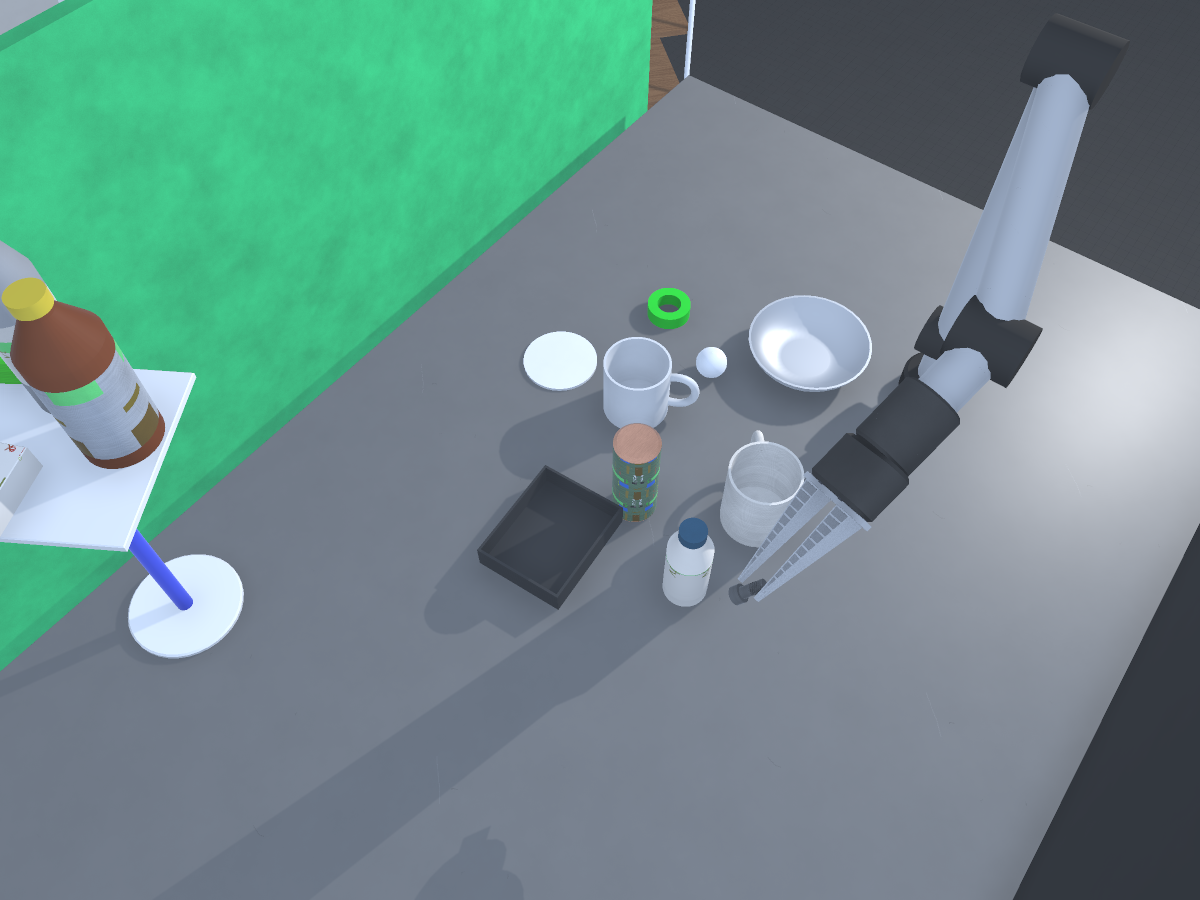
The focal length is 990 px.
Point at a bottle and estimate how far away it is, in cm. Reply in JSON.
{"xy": [688, 563], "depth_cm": 103.2}
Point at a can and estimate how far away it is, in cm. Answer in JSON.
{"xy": [636, 470], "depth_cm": 107.3}
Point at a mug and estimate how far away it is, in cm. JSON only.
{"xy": [760, 482], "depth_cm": 118.5}
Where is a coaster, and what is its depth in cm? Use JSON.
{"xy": [560, 361], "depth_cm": 130.1}
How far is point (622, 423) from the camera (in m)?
1.24
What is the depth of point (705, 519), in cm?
117.3
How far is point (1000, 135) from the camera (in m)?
2.74
